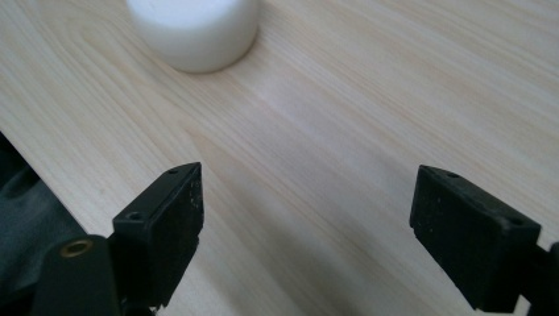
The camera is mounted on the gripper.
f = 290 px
Please tell me the depth of the point at x=153, y=194 as seen from the camera. Report lengths in inches.
Answer: 2.9 inches
Who's closer to the camera, the point at x=174, y=159 or the point at x=451, y=30?
Answer: the point at x=174, y=159
What's the depth to the point at x=510, y=179, in inches?
Answer: 5.5 inches
Next, the distance between the point at x=480, y=219 and the point at x=153, y=194. Report lengths in inches.
Answer: 3.1 inches
If I'm looking through this camera, how far away is the point at x=421, y=231, in inches?
Answer: 3.6 inches
